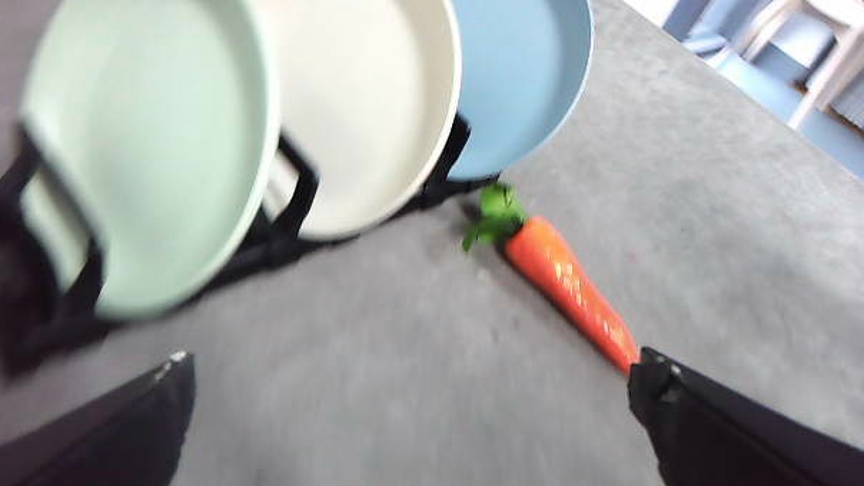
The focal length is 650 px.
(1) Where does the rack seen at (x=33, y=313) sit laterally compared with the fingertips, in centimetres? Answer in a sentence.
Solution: The horizontal offset in the image from the tool tip to the rack seen at (x=33, y=313) is 20.6 centimetres to the left.
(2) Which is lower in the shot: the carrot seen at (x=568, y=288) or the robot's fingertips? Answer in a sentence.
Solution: The robot's fingertips are lower in the shot.
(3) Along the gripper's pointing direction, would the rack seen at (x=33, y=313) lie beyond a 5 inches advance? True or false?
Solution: True.
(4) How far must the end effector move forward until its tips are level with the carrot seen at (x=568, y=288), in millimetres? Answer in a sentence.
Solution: The axial distance from the jaws to the carrot seen at (x=568, y=288) is 330 millimetres.
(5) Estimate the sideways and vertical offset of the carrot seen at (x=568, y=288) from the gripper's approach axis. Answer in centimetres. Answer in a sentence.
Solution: It's 11.4 centimetres to the right and 13.2 centimetres down in the gripper's frame.
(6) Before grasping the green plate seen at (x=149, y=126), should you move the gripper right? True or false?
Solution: False.
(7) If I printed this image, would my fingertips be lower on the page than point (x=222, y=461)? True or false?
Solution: False.
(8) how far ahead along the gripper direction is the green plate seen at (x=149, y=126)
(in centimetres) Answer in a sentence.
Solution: Depth-wise, along the approach, the green plate seen at (x=149, y=126) lies in front of the fingers by 26.7 centimetres.
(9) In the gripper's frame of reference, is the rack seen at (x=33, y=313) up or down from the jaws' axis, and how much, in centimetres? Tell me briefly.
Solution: Shift 8.8 centimetres down.
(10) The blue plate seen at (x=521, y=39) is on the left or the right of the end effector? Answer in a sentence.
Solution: The lateral correction needed for the blue plate seen at (x=521, y=39) is to the right.
